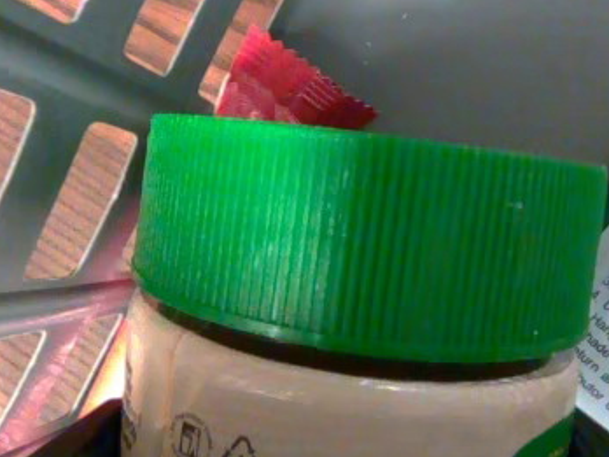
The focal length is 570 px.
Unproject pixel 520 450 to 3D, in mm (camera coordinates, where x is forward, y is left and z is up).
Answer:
(65, -25, -26)

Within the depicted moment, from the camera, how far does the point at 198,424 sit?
64 millimetres

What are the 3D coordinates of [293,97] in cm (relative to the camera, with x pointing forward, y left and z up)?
(12.1, 0.2, 2.8)

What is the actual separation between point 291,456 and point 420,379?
0.053 feet

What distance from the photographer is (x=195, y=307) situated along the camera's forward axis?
0.065 metres

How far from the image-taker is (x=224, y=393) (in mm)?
62

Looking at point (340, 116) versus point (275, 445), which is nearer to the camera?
point (275, 445)

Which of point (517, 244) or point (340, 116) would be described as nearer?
point (517, 244)

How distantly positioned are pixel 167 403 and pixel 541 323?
4.4cm

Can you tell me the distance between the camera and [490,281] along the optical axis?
0.199ft

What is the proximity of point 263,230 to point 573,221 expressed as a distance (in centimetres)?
3.6

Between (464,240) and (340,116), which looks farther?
(340,116)

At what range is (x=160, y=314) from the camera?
7.0 centimetres

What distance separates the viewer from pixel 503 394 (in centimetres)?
6.3

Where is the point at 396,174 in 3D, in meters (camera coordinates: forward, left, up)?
(0.058, -0.009, 0.006)

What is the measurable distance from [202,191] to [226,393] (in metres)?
0.022

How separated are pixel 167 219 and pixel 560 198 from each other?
0.150 ft

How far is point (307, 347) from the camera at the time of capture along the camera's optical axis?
61 millimetres

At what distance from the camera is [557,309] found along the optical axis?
6.6 centimetres

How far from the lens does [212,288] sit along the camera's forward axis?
0.209 feet
